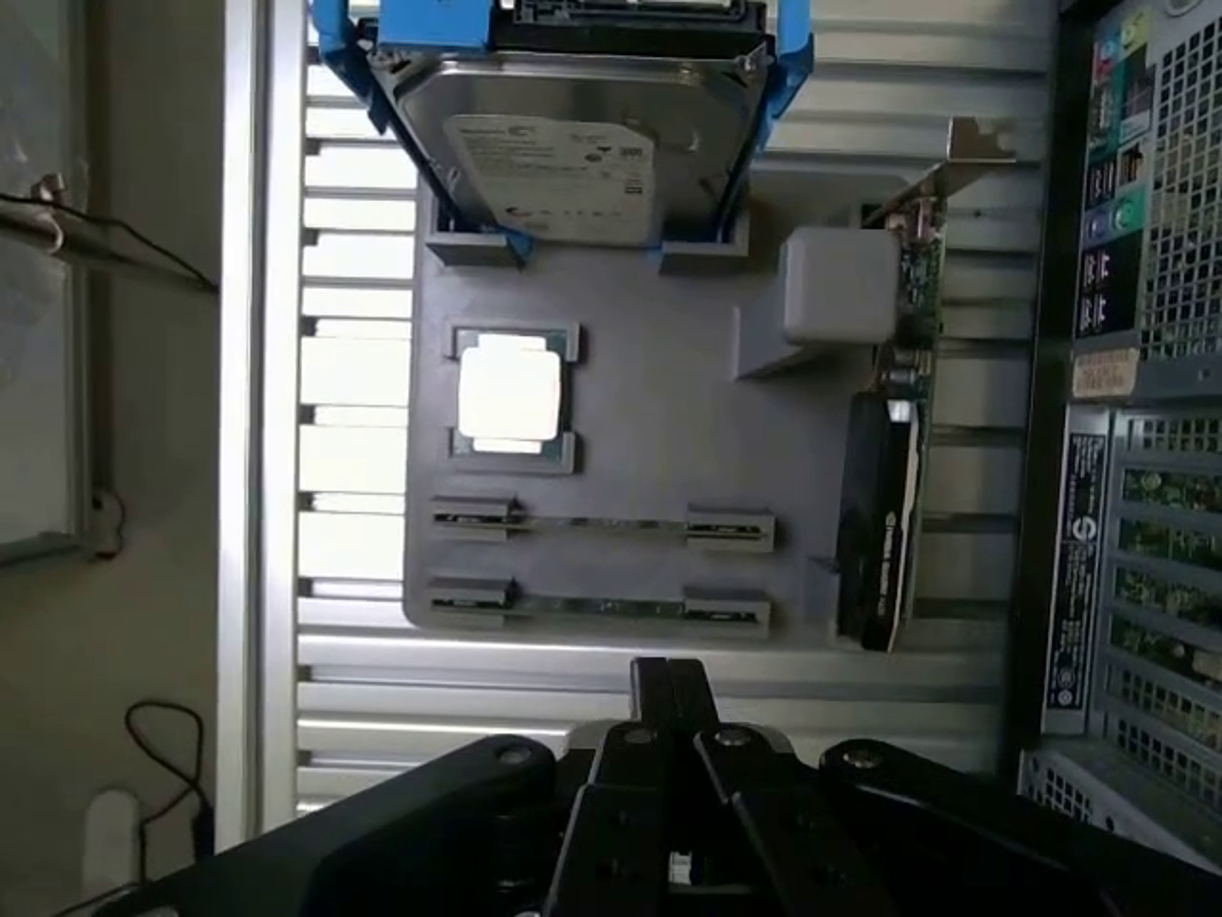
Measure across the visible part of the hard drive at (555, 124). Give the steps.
True size: about 11.1 cm
Edge pixels: (375, 124), (772, 124)
Apparent size = 772 - 375 = 397 px
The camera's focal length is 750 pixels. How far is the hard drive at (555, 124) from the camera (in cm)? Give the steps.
Distance = focal length * true size / apparent size = 750 * 11.1 / 397 = 21.0 cm
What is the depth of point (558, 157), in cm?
23.2
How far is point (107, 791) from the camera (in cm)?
120.3
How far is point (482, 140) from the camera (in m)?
0.222
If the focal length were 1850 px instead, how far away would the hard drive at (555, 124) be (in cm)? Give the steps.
Distance = focal length * true size / apparent size = 1850 * 11.1 / 397 = 51.7 cm
